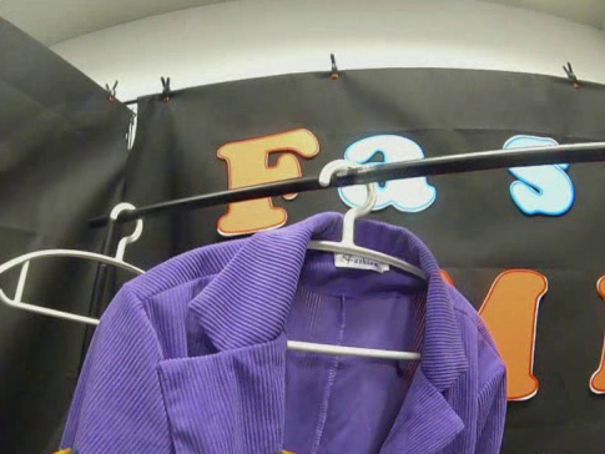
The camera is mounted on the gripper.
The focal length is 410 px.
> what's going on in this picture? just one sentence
a purple ribbed jacket hangs on a white hanger from a dark rail, next to an empty white hanger, with big orange and blue letters on a black backdrop behind it.
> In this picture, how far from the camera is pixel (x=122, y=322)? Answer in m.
0.27 m
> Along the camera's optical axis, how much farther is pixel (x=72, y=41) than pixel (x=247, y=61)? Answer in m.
0.45 m
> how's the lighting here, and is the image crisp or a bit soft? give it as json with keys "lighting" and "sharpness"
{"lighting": "bright enough to see everything clearly", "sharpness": "a bit soft and grainy"}
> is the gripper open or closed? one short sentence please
you can't really tell, since barely any of the gripper is in view.
